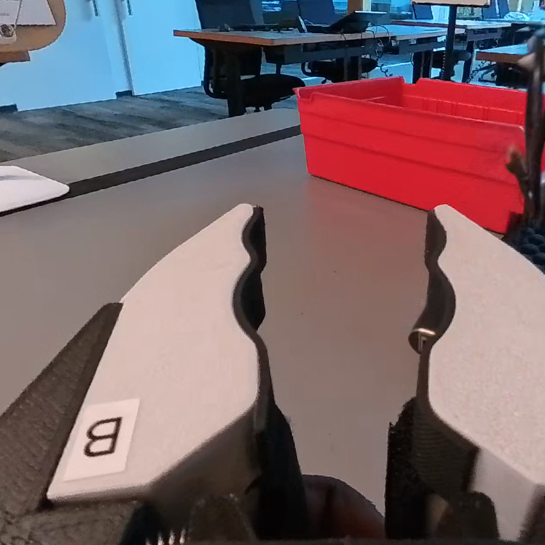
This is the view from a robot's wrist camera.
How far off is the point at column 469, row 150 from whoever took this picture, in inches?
16.2 in
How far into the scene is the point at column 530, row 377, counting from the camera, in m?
0.072 m
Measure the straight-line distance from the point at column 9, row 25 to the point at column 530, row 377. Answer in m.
0.579 m
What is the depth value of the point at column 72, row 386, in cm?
8.2 cm
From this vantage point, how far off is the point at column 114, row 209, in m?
0.520 m
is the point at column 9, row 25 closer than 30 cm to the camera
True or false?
false
